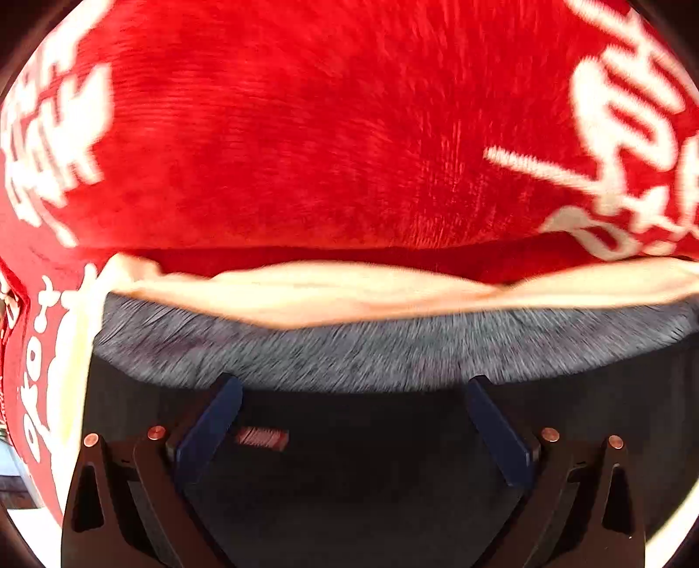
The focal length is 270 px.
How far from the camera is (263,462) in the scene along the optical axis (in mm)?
114

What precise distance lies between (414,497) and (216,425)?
0.099m

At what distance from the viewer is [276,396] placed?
13.0cm

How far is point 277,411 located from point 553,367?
0.159 m

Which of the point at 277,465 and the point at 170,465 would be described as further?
the point at 277,465

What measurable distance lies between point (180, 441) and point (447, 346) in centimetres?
12.5

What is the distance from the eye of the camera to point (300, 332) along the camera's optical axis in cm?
13.5

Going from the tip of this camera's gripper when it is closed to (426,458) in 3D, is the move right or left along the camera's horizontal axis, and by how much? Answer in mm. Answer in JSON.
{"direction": "right", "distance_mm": 38}

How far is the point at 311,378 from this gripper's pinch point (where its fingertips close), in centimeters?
2.1

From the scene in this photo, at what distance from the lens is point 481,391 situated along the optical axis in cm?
10.2

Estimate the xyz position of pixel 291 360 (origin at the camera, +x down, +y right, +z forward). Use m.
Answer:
(0.033, -0.031, 0.132)

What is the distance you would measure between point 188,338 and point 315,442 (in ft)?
0.305

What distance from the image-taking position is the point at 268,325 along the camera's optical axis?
0.445 ft

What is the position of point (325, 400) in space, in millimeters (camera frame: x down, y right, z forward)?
(52, -13, 129)

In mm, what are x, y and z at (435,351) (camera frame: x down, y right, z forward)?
(29, 43, 131)

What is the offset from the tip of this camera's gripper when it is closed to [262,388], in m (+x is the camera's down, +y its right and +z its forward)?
(0.014, -0.046, 0.000)

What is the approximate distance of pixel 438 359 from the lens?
0.130 m

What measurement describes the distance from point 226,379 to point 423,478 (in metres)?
0.106

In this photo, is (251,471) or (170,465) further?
(251,471)

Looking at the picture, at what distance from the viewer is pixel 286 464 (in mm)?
115

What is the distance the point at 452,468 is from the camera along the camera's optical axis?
0.350 feet

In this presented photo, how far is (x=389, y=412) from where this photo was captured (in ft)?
0.411
